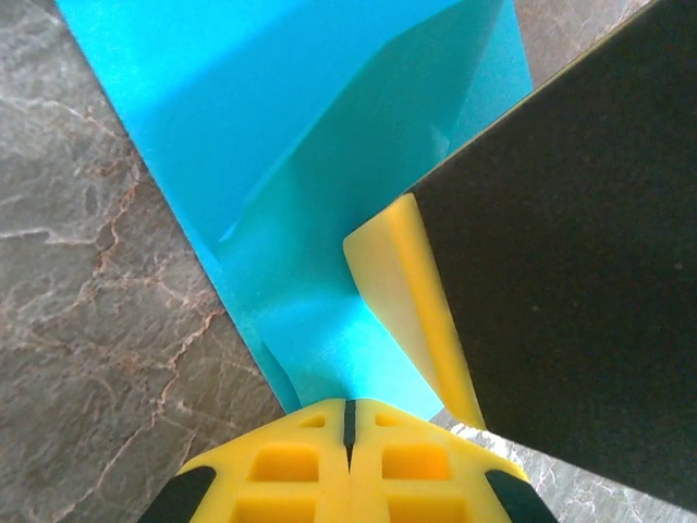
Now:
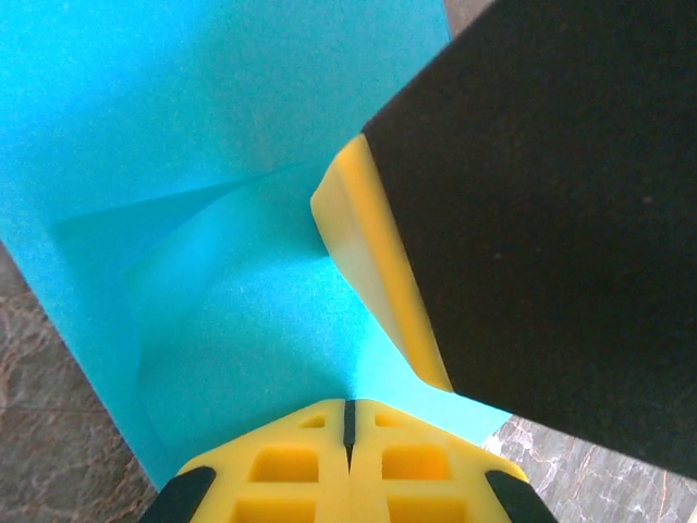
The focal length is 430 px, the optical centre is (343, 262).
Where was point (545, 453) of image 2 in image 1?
hidden
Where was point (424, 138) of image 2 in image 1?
moved
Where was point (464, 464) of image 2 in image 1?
on the gripper
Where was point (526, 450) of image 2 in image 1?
hidden
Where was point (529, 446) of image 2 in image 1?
hidden
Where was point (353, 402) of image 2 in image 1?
on the gripper
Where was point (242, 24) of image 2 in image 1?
out of view
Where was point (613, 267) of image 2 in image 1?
on the gripper
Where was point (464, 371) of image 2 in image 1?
on the gripper
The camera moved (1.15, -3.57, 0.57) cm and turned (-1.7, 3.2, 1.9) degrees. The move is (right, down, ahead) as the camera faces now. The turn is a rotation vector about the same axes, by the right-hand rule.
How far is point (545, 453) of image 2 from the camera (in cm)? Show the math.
In image 1: hidden, so can't triangulate
Depth by eye ~ 14.1 cm
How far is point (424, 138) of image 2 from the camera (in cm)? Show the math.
In image 1: it moved, so can't triangulate
Depth by eye ~ 4.2 cm
